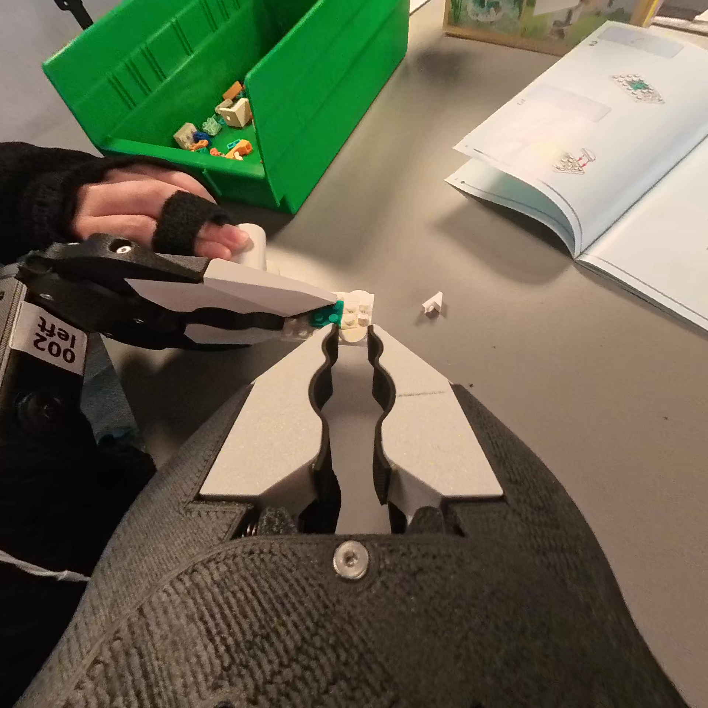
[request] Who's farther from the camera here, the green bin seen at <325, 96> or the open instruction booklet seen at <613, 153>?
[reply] green bin
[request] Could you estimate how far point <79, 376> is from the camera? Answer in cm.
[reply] 17.5
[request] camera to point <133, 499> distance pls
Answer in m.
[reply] 0.227
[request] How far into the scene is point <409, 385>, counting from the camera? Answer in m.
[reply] 0.095
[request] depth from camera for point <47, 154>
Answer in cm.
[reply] 20.5
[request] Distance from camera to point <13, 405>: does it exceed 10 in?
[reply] nope
